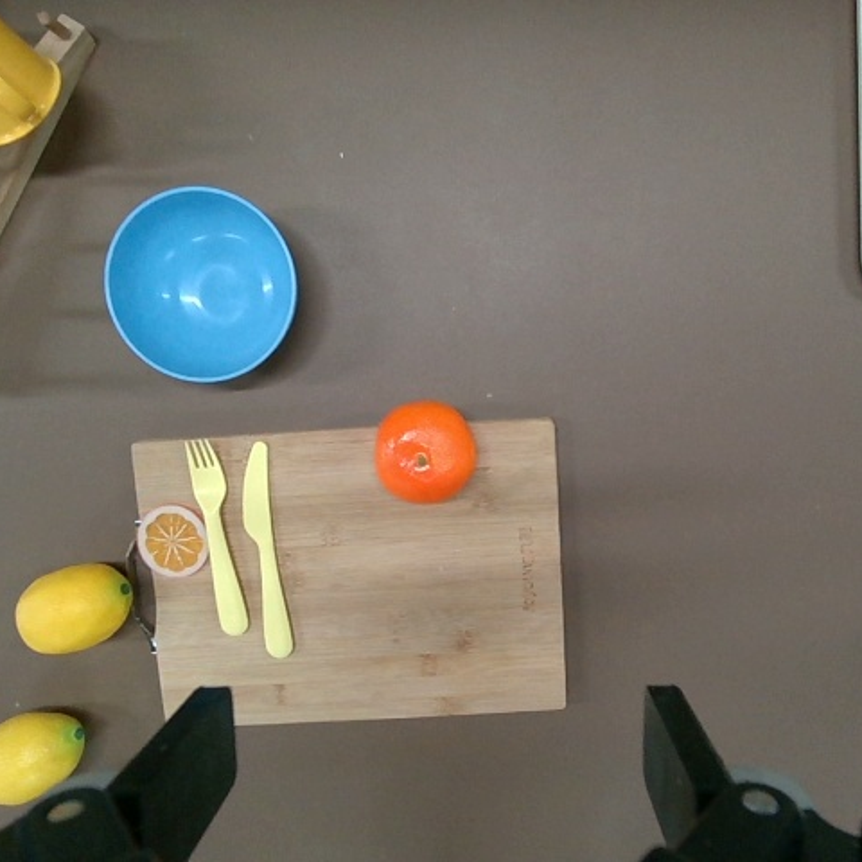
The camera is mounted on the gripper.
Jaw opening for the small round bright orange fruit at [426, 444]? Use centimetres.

Around 6.9 centimetres.

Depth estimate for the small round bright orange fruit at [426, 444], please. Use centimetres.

Around 48.3 centimetres.

